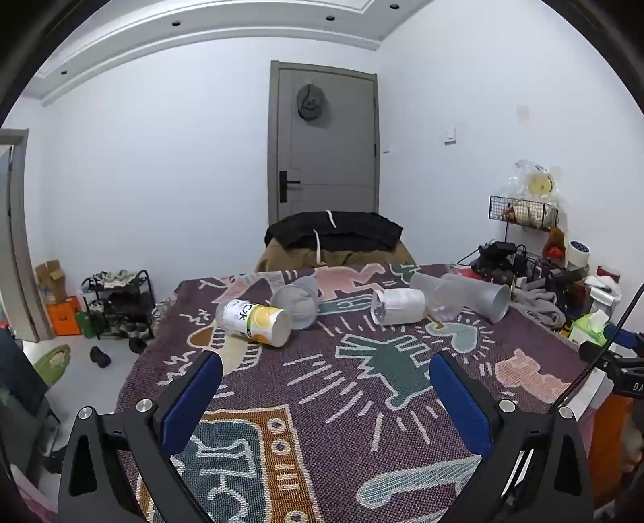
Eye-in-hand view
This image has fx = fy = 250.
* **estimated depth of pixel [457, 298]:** 17.8 inches
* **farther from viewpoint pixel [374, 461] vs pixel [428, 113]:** pixel [428, 113]
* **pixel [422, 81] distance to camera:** 43.2 inches
